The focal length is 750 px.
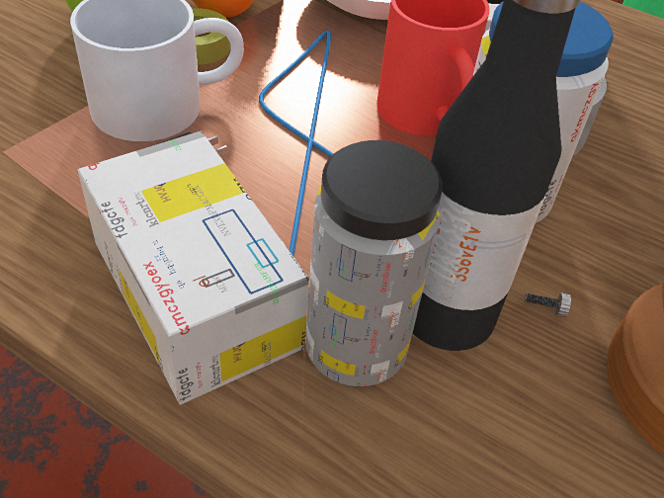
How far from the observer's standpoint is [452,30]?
1.680 feet

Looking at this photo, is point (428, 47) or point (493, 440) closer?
point (493, 440)

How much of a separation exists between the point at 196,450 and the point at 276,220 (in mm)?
173

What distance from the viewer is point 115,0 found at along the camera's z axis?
55.1 cm

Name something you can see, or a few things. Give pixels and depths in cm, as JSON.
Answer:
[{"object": "bolt", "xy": [548, 301], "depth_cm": 46.6}, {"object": "box", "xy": [196, 264], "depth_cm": 39.2}, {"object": "mug", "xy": [428, 59], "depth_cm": 53.0}, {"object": "jar", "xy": [370, 259], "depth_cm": 33.9}]

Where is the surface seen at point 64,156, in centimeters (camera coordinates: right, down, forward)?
(-19.2, -6.6, 53.7)

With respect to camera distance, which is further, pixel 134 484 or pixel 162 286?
pixel 134 484

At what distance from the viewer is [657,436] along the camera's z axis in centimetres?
40.2

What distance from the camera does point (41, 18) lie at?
0.654m

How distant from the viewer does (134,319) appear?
44.6 centimetres

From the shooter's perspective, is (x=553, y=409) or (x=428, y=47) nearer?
(x=553, y=409)

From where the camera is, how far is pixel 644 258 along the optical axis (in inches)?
20.00

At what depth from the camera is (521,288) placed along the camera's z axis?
1.585ft

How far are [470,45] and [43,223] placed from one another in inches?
12.45

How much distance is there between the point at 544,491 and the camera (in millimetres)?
391

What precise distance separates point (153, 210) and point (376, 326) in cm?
14.1

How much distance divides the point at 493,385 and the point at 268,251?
152 mm

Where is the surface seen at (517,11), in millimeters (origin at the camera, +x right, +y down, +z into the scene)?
(75, -96, 304)
